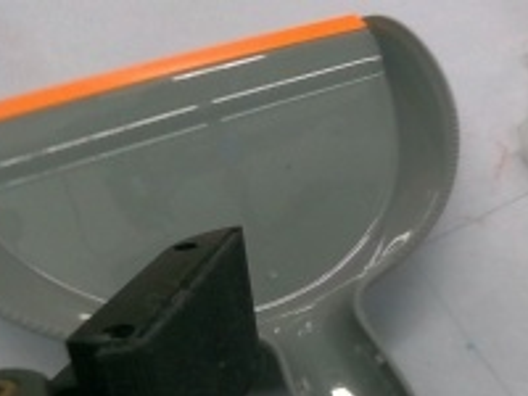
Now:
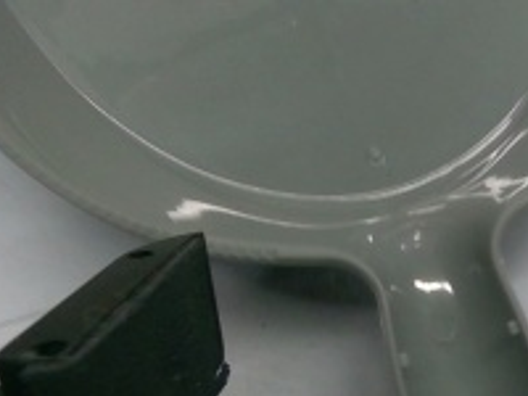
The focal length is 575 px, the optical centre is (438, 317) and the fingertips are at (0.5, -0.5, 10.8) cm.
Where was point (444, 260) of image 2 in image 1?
[328, 333]
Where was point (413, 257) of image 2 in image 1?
[307, 338]
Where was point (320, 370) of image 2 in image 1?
out of view
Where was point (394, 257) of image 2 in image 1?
[294, 340]
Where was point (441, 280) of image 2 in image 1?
[329, 350]
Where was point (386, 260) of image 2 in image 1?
[290, 346]
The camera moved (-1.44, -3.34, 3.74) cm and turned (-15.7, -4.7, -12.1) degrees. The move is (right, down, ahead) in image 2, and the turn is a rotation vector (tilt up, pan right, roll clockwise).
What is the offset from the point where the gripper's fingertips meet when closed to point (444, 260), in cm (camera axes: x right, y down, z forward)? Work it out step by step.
Same point in image 1: (328, 333)
Lens distortion: small
Without the rotation = (328, 333) rotated by (15.7, 4.7, 12.1) degrees = (389, 155)
Disparity in y = 155 − 260 = -105 px
Pixels from centre = 155 − 317 = -162 px
Depth = (focal length × move down − pixels from centre × move ahead) ÷ disparity = (575 × (-3.34) − (-162) × 3.74) ÷ (-105) = (-1920.5 − (-605.88)) ÷ (-105) = -1314.62 ÷ (-105) = 12.5 cm
Right of the camera = (x − centre x) × depth ÷ focal length = (444 − 438) × 12.5 ÷ 575 = 0.1 cm
Down from the camera = (y − centre y) × depth ÷ focal length = (260 − 317) × 12.5 ÷ 575 = -1.2 cm
Offset = (right, down, depth) − fingertips = (0.1, -1.2, 12.5) − (0.5, -0.5, 10.8) = (-0.4, -0.7, 1.7) cm
Between the fingers? no
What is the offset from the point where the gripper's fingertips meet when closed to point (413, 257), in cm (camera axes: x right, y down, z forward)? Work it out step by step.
Same point in image 1: (307, 338)
Lens distortion: small
Without the rotation = (307, 338) rotated by (15.7, 4.7, 12.1) degrees = (368, 156)
Disparity in y = 156 − 257 = -101 px
Pixels from centre = 156 − 317 = -161 px
Depth = (focal length × move down − pixels from centre × move ahead) ÷ disparity = (575 × (-3.34) − (-161) × 3.74) ÷ (-101) = (-1920.5 − (-602.14)) ÷ (-101) = -1318.36 ÷ (-101) = 13.1 cm
Right of the camera = (x − centre x) × depth ÷ focal length = (413 − 438) × 13.1 ÷ 575 = -0.6 cm
Down from the camera = (y − centre y) × depth ÷ focal length = (257 − 317) × 13.1 ÷ 575 = -1.4 cm
Offset = (right, down, depth) − fingertips = (-0.6, -1.4, 13.1) − (0.5, -0.5, 10.8) = (-1.1, -0.9, 2.3) cm
Between the fingers? no
